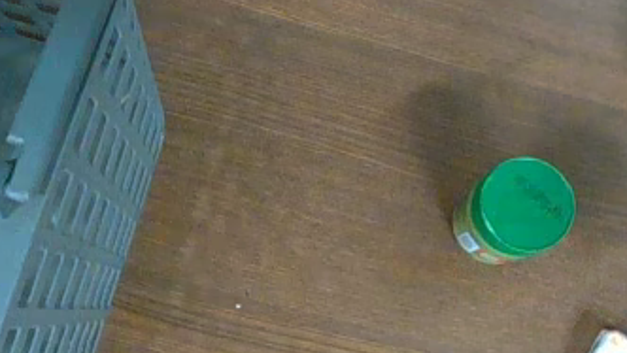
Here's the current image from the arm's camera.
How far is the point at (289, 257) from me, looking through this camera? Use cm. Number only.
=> 48.9
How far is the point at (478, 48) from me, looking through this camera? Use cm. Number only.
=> 53.8
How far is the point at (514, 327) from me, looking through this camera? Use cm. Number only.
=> 47.8
